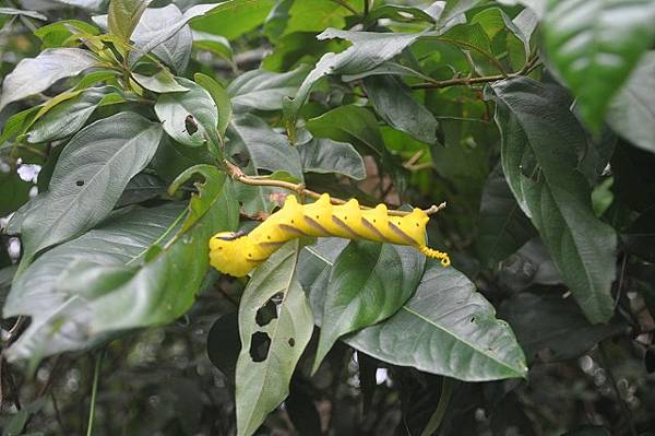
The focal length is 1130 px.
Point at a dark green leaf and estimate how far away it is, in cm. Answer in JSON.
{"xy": [557, 188], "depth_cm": 49.3}
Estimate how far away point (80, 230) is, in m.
0.488
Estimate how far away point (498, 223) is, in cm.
61.6
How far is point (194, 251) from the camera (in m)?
0.459
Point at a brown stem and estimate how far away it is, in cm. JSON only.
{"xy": [304, 189], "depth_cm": 49.8}
